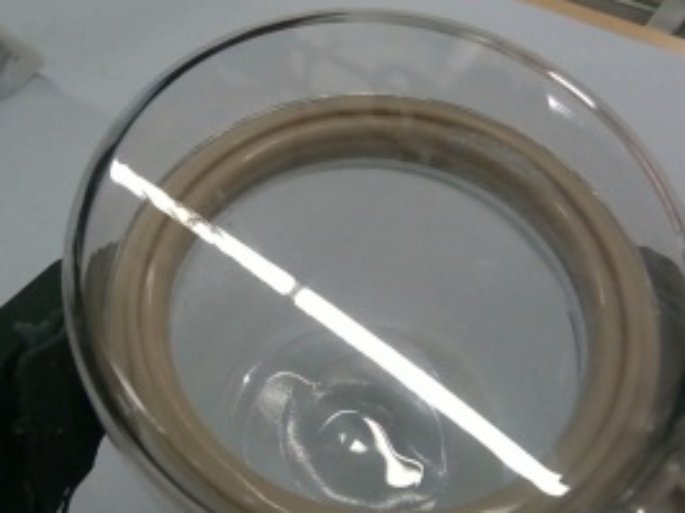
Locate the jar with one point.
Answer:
(378, 316)

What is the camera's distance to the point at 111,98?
0.29m

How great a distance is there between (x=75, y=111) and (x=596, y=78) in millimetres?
278

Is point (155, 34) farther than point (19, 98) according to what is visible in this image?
Yes

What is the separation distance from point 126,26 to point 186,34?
3.9 centimetres

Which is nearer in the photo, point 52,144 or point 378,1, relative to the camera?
point 52,144

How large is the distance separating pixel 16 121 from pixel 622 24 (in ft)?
1.20

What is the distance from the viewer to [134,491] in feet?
0.60

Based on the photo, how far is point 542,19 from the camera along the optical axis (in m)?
0.33

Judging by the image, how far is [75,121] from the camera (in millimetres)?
283

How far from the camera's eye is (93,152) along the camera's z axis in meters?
0.27

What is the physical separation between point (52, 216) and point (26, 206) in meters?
0.02

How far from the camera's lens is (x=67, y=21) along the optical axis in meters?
0.33

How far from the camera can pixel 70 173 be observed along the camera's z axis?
26.3 centimetres

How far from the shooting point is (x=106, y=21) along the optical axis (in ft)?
1.09

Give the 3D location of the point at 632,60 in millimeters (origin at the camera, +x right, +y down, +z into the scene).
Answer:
(158, -107, 307)

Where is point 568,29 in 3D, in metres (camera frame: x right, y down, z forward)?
(0.131, -0.132, 0.324)
